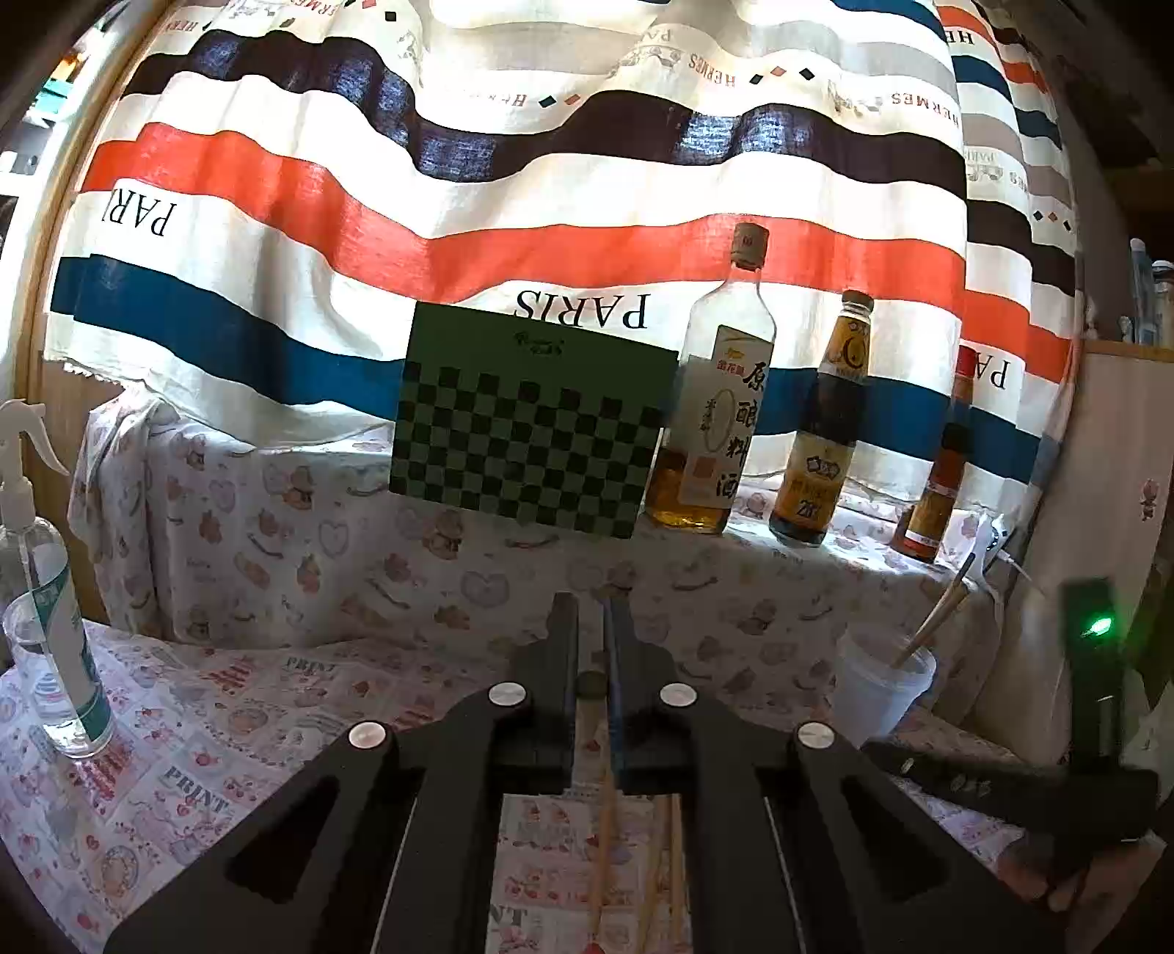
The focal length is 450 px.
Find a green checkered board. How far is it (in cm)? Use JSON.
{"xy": [527, 426], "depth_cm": 28.3}
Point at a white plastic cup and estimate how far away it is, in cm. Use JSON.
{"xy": [879, 698], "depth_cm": 26.7}
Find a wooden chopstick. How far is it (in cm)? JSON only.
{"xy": [604, 822], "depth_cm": 22.1}
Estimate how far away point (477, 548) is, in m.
0.321
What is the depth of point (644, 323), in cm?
36.8
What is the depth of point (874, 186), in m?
0.298
